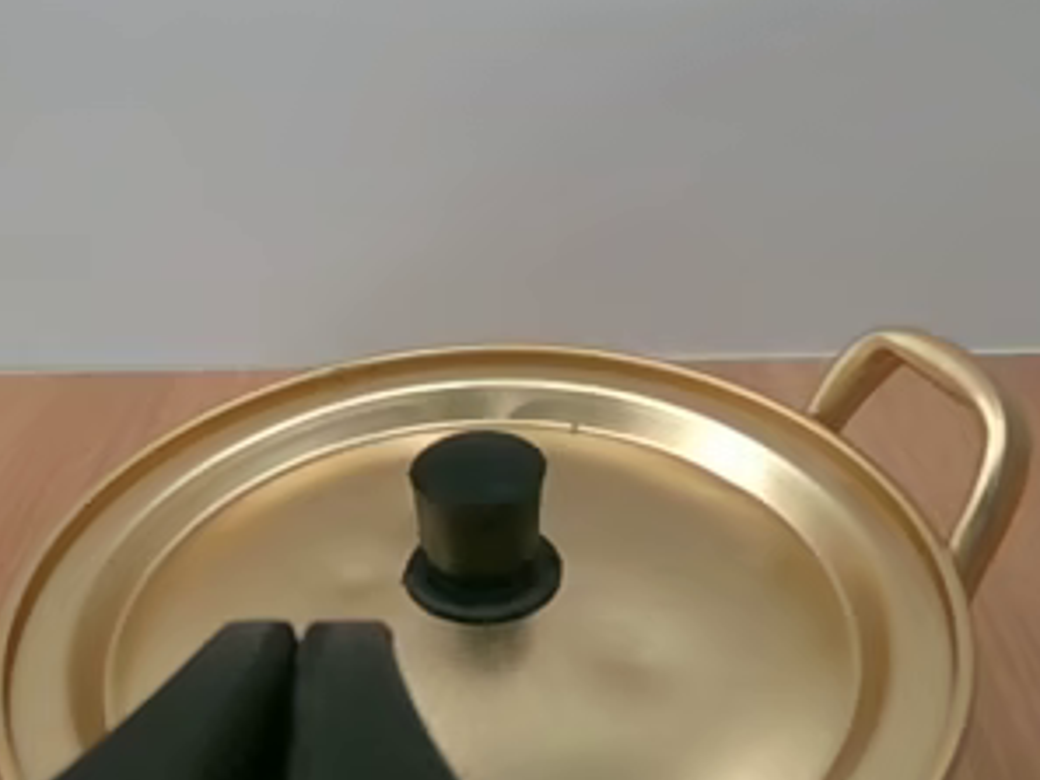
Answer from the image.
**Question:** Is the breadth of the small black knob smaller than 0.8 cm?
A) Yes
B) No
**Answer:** B) No

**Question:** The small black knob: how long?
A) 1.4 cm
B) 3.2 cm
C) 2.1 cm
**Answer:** B) 3.2 cm

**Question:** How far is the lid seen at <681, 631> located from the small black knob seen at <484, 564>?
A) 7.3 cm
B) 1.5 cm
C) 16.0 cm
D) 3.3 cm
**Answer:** D) 3.3 cm

